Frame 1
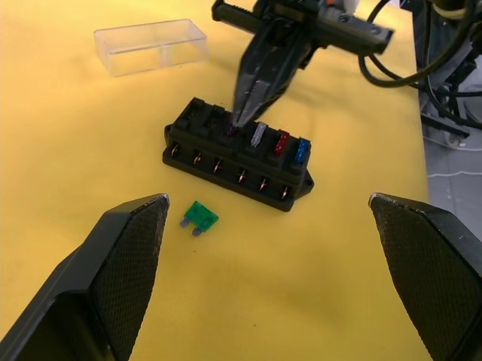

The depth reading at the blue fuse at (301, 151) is 18.6cm.
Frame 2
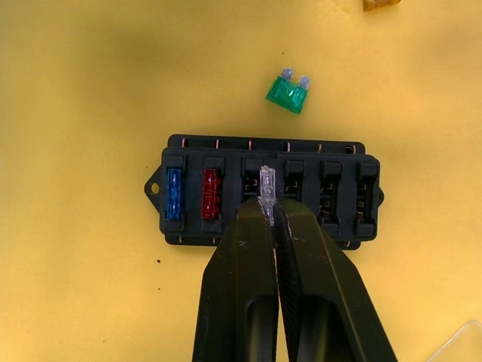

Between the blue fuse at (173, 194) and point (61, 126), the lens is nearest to the blue fuse at (173, 194).
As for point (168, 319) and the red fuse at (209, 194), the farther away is point (168, 319).
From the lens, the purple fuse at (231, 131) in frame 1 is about 18.9cm away.
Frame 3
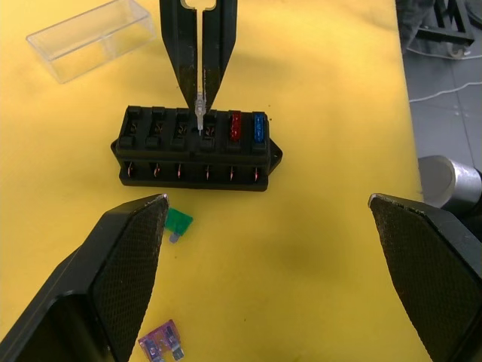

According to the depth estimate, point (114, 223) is 7.1cm from the camera.
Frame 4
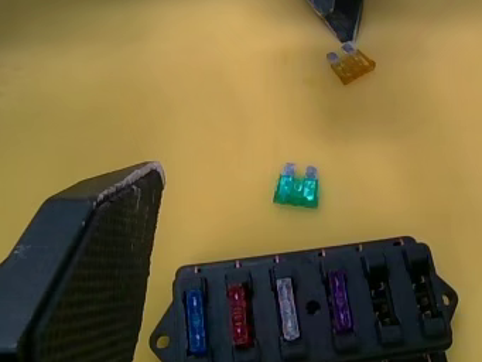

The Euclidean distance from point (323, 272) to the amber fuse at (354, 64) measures 11.1cm.
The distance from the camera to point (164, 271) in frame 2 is 14.4cm.
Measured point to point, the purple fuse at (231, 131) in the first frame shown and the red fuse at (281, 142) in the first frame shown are 3.3cm apart.
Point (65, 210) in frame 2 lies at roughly 14.0cm from the camera.
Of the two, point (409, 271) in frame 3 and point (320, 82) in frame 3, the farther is point (320, 82) in frame 3.
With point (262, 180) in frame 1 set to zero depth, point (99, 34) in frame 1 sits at 6.5cm.
